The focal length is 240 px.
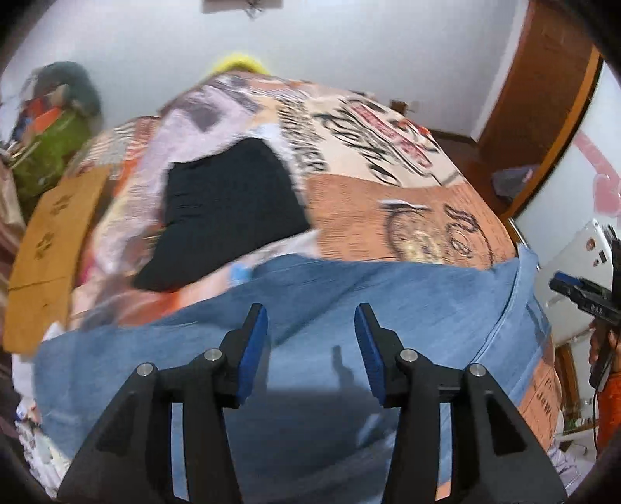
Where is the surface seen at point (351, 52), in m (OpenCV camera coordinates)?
(0.244, -1.217, 1.073)

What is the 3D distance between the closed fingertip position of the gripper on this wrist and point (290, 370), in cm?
6.4

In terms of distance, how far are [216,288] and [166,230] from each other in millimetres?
143

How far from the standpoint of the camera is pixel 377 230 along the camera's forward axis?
0.980 feet

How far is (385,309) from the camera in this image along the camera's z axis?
0.685ft

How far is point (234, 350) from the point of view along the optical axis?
0.258ft

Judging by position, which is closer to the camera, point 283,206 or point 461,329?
point 461,329

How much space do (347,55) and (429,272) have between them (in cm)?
148.7

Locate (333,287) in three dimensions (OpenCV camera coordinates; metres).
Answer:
(0.019, 0.032, 0.204)

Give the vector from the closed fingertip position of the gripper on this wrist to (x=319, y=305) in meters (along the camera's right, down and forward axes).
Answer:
(0.007, 0.011, 0.065)

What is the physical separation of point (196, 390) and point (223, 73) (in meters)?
0.795

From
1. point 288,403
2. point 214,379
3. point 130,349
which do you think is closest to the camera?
point 214,379

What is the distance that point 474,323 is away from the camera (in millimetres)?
207

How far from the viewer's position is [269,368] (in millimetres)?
160

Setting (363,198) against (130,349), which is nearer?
(130,349)

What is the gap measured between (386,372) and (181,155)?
0.499 meters

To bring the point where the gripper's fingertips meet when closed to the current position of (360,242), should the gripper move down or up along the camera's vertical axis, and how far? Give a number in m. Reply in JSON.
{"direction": "up", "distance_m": 0.044}

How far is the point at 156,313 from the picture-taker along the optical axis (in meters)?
0.241

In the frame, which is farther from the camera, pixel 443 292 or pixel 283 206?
pixel 283 206

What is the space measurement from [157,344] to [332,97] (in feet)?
2.146

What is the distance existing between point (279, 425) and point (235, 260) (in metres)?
0.184

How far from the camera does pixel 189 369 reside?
0.065 metres

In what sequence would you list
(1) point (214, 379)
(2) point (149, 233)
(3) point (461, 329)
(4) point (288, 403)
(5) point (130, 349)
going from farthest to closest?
(2) point (149, 233) > (3) point (461, 329) > (5) point (130, 349) > (4) point (288, 403) > (1) point (214, 379)

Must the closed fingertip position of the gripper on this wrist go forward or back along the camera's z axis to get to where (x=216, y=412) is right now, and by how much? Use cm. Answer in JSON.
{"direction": "back", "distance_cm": 8.1}

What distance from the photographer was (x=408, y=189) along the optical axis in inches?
15.53

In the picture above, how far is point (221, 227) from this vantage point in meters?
0.296

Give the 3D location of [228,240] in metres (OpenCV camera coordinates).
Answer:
(-0.103, -0.013, 0.282)
